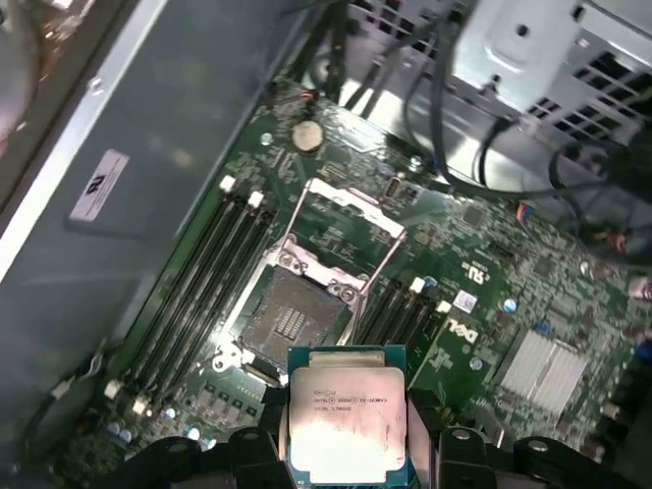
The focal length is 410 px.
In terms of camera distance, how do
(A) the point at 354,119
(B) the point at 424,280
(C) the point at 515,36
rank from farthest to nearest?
(A) the point at 354,119 → (B) the point at 424,280 → (C) the point at 515,36

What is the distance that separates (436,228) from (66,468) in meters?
0.293

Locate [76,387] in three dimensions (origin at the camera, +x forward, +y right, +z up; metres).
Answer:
(0.239, -0.148, -0.082)

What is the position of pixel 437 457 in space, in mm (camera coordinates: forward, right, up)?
(102, 29, -53)

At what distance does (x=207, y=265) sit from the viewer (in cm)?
26.5

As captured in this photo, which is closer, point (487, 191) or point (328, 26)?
point (487, 191)

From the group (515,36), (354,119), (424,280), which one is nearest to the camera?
(515,36)

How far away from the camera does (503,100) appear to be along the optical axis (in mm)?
192

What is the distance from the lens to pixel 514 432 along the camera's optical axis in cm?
26.7

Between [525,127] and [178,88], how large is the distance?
0.779 ft

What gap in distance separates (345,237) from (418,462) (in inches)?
6.38

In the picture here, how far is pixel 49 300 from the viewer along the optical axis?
163 millimetres

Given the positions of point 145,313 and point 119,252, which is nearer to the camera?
point 119,252

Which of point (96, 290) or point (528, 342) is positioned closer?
point (96, 290)

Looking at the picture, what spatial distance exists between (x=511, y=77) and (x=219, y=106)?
0.493ft

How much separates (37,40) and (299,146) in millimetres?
195

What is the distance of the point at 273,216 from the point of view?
269 millimetres

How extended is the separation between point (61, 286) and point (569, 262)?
29.5cm

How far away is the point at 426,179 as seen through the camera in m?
0.272

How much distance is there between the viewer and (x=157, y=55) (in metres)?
0.135

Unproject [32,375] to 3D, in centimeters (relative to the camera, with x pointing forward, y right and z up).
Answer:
(18.4, -13.5, -5.8)

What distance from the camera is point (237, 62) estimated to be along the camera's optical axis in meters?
0.211

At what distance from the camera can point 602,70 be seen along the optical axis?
213mm
